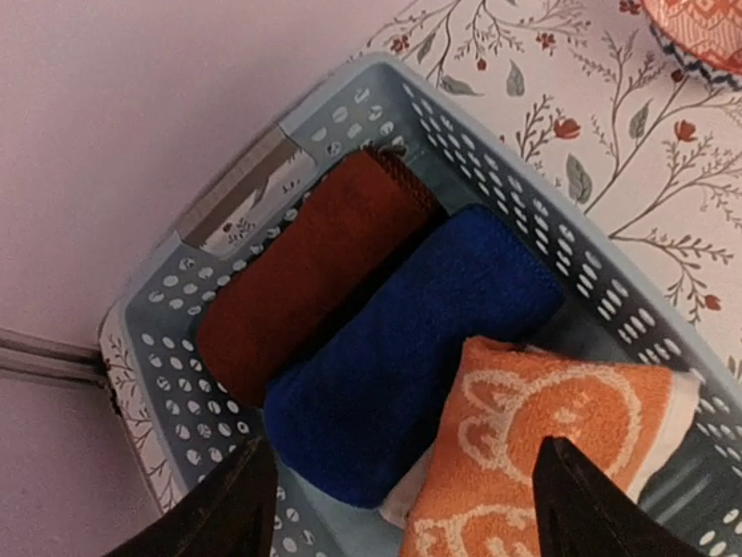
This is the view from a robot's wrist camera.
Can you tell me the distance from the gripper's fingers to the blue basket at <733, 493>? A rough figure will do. 19 centimetres in a straight line.
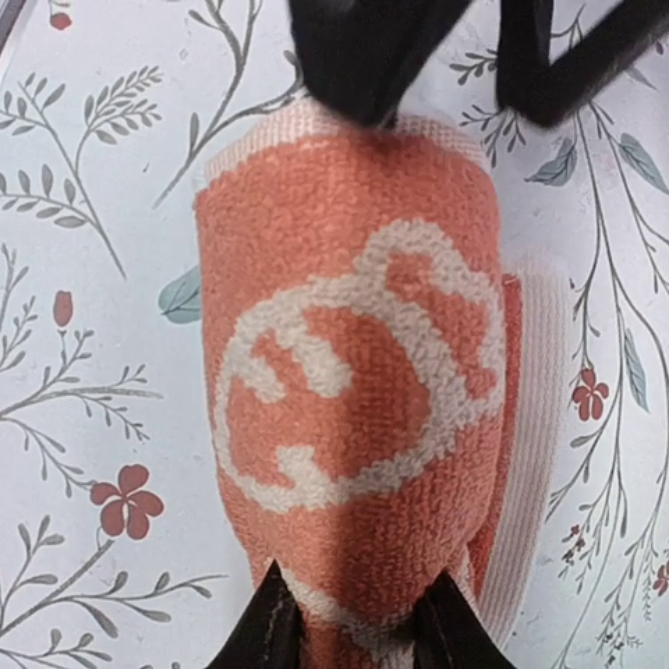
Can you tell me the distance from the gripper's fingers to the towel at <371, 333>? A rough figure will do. 6 centimetres in a straight line.
